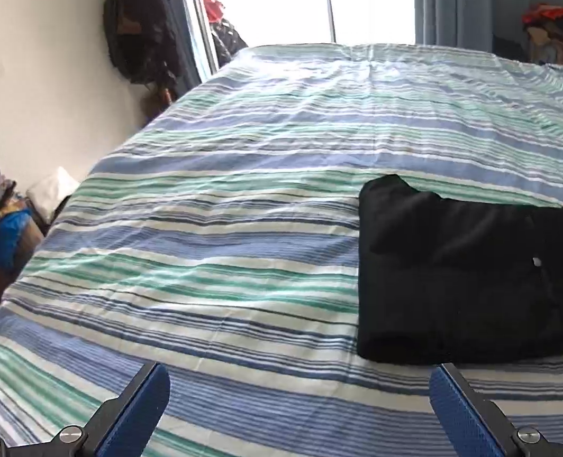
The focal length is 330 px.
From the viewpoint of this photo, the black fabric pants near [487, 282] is 10.3 inches away.
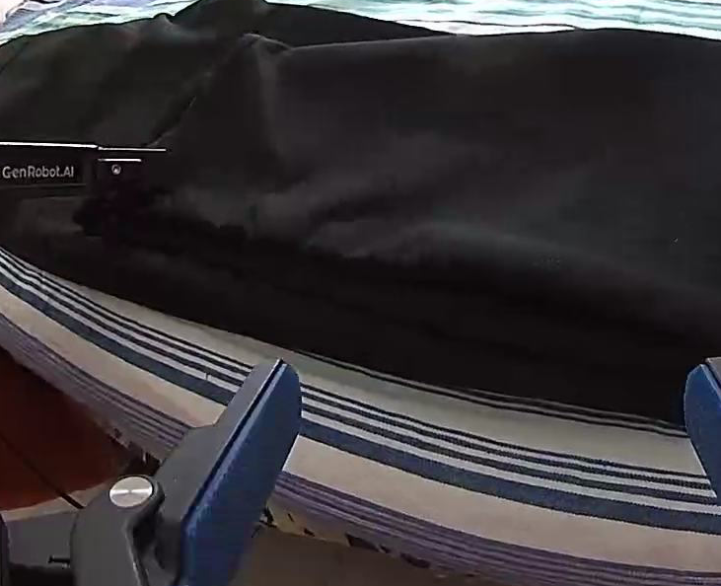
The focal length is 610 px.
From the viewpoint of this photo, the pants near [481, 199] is 8.5 inches away.
